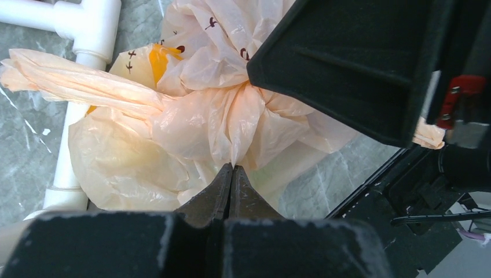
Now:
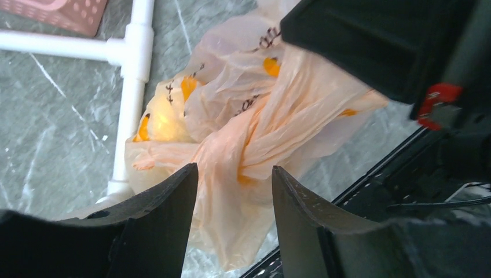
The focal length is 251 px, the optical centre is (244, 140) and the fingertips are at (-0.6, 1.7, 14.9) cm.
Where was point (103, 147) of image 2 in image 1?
[42, 144]
